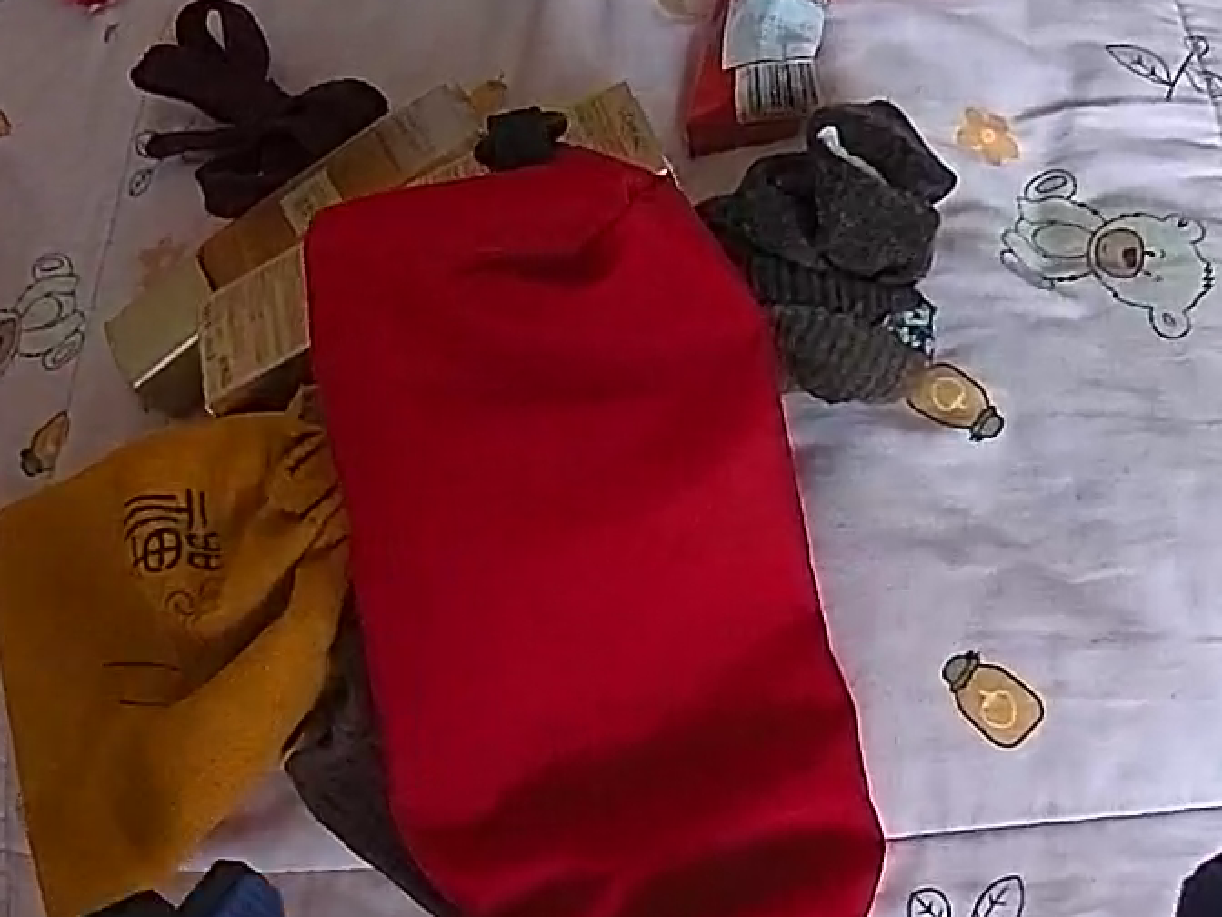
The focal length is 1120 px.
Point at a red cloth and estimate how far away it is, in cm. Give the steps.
Location: (619, 725)
Opposite edges: (369, 676), (812, 578)
Size in the image = √((812 − 369)² + (676 − 578)²) = 454 px
Real size ≈ 9.3 cm
Distance from the camera = focal length × real size / size in the image = 1120 × 9.3 / 454 = 22.9 cm
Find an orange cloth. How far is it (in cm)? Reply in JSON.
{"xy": [164, 592], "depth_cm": 24.3}
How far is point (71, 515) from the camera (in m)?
0.259
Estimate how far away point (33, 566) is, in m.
0.261
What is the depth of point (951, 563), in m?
0.250
